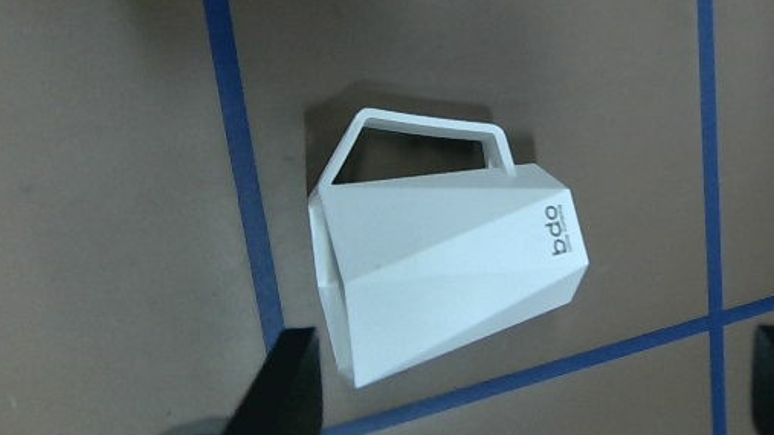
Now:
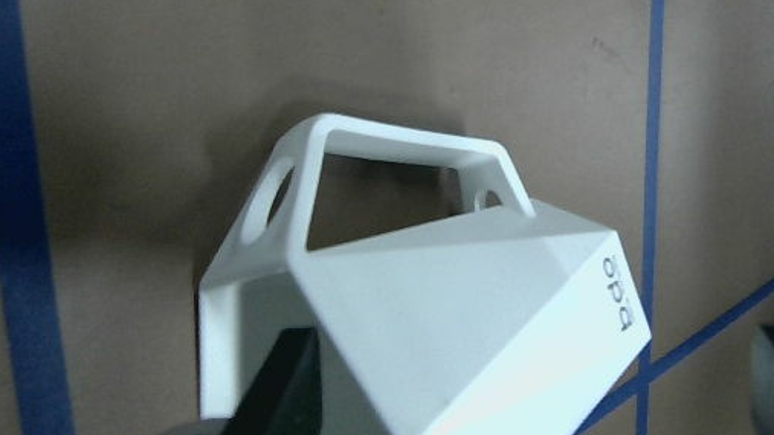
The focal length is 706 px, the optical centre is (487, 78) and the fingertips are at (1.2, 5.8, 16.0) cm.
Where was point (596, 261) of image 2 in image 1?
[538, 207]
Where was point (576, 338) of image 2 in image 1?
[501, 252]
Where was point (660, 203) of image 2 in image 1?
[723, 179]
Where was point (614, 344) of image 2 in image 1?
[544, 262]
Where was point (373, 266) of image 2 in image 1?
[367, 194]
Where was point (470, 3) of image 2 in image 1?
[508, 35]
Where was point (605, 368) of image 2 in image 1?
[534, 277]
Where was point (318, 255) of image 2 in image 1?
[338, 187]
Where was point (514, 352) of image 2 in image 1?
[441, 250]
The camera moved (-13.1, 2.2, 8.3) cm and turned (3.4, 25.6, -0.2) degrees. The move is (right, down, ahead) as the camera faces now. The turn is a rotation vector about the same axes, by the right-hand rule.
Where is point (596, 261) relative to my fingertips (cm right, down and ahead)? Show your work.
Same point in image 1: (538, 207)
Lens distortion: small
With the camera's turn undone = (538, 207) rotated by (-3.4, -25.6, 0.2) degrees = (207, 262)
Disparity in x = 207 - 596 = -389 px
Pixels from centre = 207 - 487 = -280 px
Depth = (focal length * move right - pixels from centre * move ahead) / disparity = (706 * (-13.1) - (-280) * 8.3) / (-389) = (-9248.6 - (-2324)) / (-389) = -6924.6 / (-389) = 17.8 cm
Right of the camera = (x - centre x) * depth / focal length = (596 - 487) * 17.8 / 706 = 2.7 cm
Down from the camera = (y - centre y) * depth / focal length = (261 - 78) * 17.8 / 706 = 4.6 cm
Offset = (right, down, depth) - fingertips = (2.7, 4.6, 17.8) - (1.2, 5.8, 16.0) = (1.5, -1.2, 1.8) cm
Is that point where the fingertips would close? no
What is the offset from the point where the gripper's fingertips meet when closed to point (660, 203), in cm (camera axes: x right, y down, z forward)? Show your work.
Same point in image 1: (723, 179)
Lens distortion: small
With the camera's turn undone = (723, 179) rotated by (-3.4, -25.6, 0.2) degrees = (399, 218)
Disparity in x = 399 - 660 = -261 px
Pixels from centre = 399 - 487 = -88 px
Depth = (focal length * move right - pixels from centre * move ahead) / disparity = (706 * (-13.1) - (-88) * 8.3) / (-261) = (-9248.6 - (-730.4)) / (-261) = -8518.2 / (-261) = 32.6 cm
Right of the camera = (x - centre x) * depth / focal length = (660 - 487) * 32.6 / 706 = 8.0 cm
Down from the camera = (y - centre y) * depth / focal length = (203 - 78) * 32.6 / 706 = 5.8 cm
Offset = (right, down, depth) - fingertips = (8.0, 5.8, 32.6) - (1.2, 5.8, 16.0) = (6.8, 0.0, 16.6) cm
Is that point where the fingertips would close? no
